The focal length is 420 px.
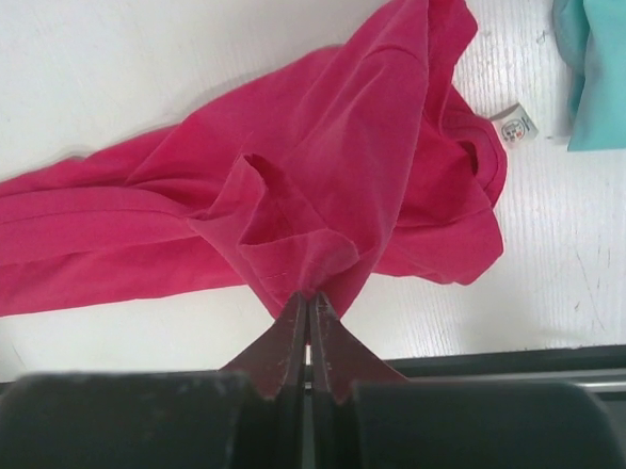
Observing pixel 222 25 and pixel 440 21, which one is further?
pixel 222 25

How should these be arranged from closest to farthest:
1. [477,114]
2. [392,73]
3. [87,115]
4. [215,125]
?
[392,73], [477,114], [215,125], [87,115]

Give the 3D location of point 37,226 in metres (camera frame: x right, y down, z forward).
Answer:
(-0.278, -0.008, 0.417)

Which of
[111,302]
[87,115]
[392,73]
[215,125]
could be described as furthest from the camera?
[111,302]

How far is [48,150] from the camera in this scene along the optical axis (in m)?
0.396

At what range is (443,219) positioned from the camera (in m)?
0.305

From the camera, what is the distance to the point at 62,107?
0.375 meters

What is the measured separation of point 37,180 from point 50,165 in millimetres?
23

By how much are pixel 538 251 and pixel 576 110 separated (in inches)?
4.17

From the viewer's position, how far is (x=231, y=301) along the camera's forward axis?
413 mm

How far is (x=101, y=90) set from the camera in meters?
0.359

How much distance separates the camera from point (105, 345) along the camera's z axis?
484mm

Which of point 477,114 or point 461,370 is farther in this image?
point 461,370

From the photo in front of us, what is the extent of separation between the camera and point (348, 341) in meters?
0.094

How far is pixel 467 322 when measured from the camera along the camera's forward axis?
0.364m

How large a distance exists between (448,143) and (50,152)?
362 mm

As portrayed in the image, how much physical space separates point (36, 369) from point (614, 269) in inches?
25.59

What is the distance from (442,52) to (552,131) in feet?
0.317

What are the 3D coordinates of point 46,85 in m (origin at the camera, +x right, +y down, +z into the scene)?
(-0.237, -0.132, 0.371)

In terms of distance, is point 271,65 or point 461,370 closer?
point 271,65

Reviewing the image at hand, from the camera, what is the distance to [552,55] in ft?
0.900

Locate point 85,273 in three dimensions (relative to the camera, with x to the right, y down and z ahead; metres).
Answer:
(-0.236, 0.041, 0.427)

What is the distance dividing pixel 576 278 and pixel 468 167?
13.0cm
